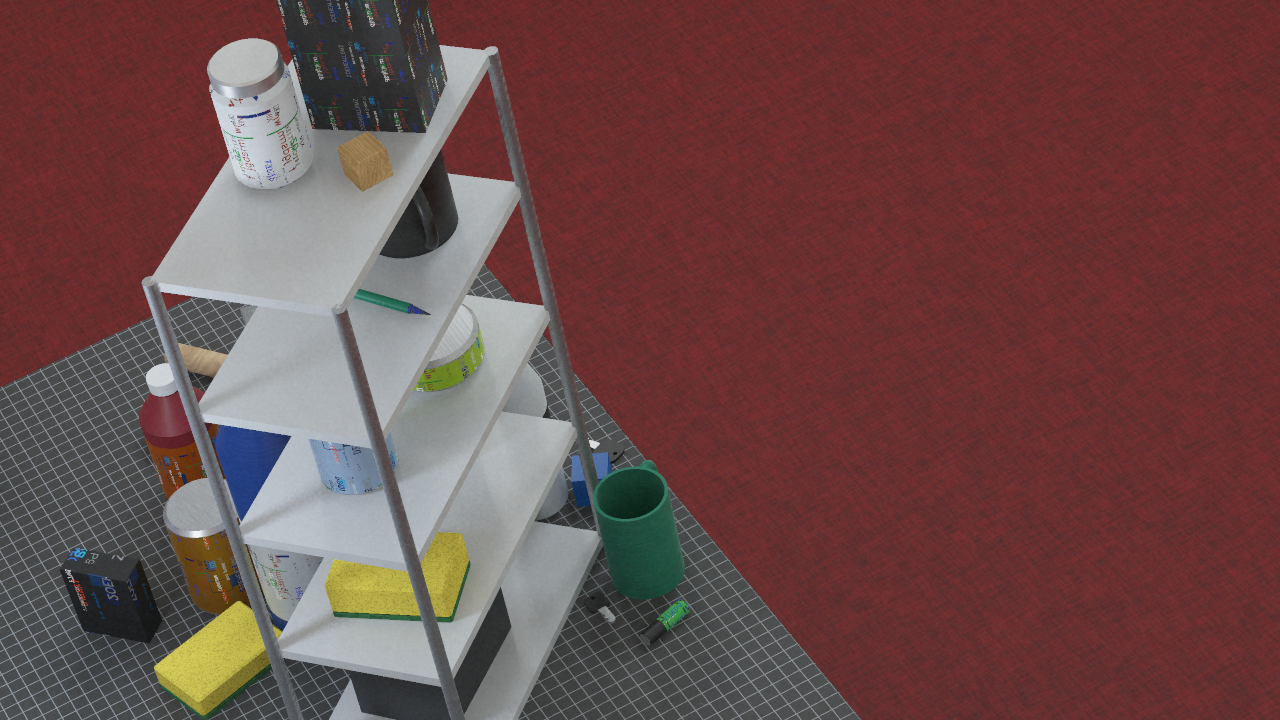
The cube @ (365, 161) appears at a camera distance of 2.75 metres.
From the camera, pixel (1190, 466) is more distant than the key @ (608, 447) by 0.80 metres.
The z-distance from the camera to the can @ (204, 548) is 3.19 metres.
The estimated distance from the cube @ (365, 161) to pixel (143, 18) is 2.40 metres.
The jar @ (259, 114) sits 2.72 metres from the camera.
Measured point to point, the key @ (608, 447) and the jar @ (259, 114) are 0.71 metres apart.
